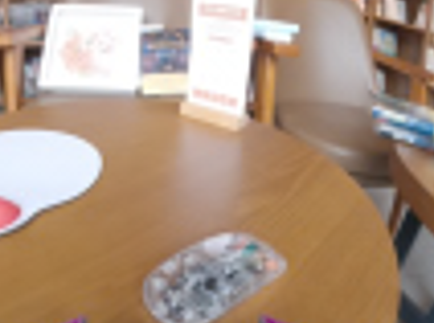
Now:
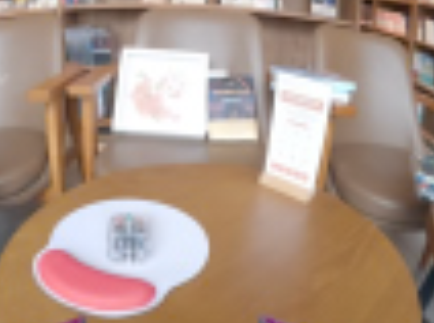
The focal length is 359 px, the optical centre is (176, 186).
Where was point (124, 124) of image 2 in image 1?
[52, 80]
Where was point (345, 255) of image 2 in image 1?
[284, 180]
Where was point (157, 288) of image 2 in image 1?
[23, 209]
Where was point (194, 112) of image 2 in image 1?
[126, 67]
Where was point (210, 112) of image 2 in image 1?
[143, 66]
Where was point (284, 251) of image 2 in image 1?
[201, 174]
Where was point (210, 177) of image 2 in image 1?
[124, 110]
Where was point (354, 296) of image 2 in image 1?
[295, 224]
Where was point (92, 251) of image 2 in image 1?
out of view
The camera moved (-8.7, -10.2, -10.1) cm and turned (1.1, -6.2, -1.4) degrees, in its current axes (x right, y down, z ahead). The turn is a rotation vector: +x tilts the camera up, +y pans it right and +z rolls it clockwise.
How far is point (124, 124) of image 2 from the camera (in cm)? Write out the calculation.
Match in image 1: (52, 80)
Lens distortion: too large to triangulate
Estimated depth ≈ 114.6 cm
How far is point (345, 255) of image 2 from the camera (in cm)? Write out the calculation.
Match in image 1: (284, 180)
Lens distortion: too large to triangulate
Estimated depth ≈ 50.4 cm
